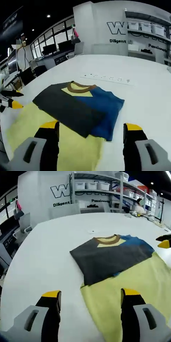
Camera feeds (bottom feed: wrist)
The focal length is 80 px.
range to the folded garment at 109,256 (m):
0.24
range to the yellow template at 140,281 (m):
0.16
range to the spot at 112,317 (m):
0.11
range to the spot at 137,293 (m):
0.08
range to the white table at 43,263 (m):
0.24
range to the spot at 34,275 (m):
0.20
